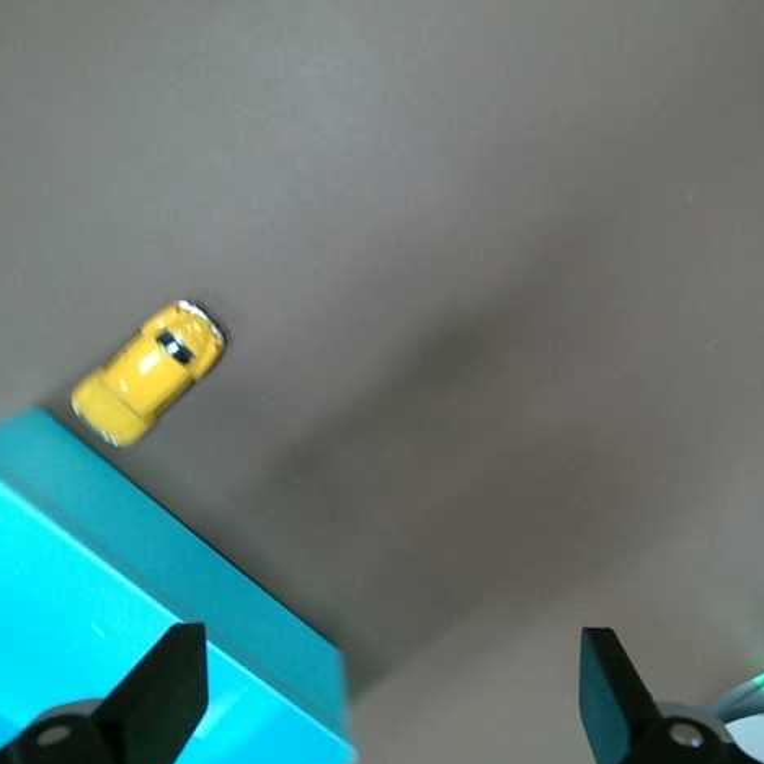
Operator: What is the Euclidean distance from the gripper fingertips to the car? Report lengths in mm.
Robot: 302mm
